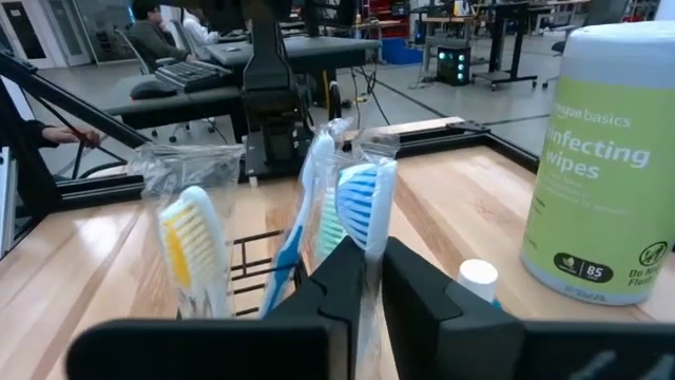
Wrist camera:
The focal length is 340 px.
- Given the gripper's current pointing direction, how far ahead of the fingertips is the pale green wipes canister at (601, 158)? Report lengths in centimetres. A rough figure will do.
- Approximately 14 cm.
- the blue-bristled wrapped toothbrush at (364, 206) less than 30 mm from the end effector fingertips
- yes
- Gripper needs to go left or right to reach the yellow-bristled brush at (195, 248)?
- That's left.
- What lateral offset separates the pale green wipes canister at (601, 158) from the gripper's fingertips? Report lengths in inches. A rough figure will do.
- Just about 7 in to the right.
